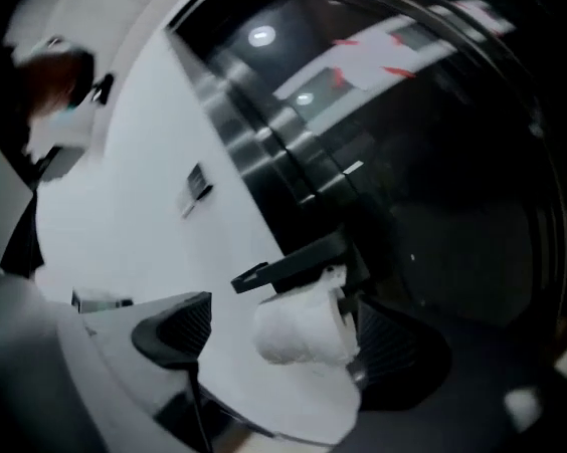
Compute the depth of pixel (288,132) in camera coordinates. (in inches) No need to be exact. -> Its depth is about 17 in.
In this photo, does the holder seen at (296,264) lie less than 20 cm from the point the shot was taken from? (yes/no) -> Yes.
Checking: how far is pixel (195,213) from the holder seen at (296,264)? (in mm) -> They're about 398 mm apart.
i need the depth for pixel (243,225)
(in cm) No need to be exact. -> 36 cm or so.
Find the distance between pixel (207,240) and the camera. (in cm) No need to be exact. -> I'd estimate 42 cm.
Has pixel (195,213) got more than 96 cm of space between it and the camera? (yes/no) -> No.
